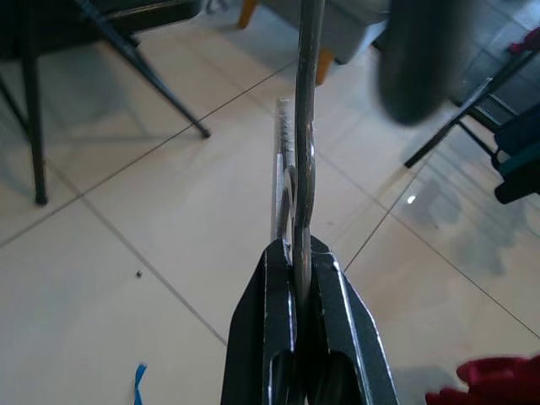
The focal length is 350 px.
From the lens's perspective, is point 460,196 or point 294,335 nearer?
point 294,335

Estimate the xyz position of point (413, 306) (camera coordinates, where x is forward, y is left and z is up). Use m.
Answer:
(0.870, -0.361, -0.273)

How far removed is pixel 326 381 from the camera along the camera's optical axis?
65 mm

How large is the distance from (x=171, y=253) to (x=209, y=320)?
17.8cm

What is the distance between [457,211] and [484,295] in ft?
0.86

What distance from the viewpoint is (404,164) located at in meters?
1.09

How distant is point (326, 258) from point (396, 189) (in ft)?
3.37

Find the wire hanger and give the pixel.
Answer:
[304,126]

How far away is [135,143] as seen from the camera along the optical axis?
2.988ft

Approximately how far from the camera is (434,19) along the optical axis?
0.287 ft

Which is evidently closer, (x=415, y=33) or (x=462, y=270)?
(x=415, y=33)

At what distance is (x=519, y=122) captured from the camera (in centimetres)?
94.7

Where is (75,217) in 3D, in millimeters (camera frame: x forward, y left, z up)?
(800, 457, -43)

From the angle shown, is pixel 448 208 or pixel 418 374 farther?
pixel 448 208

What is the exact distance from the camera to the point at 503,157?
1.10 m

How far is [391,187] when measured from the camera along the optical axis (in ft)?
3.41

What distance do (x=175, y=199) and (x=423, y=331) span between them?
2.291 ft

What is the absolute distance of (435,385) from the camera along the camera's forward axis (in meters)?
0.79
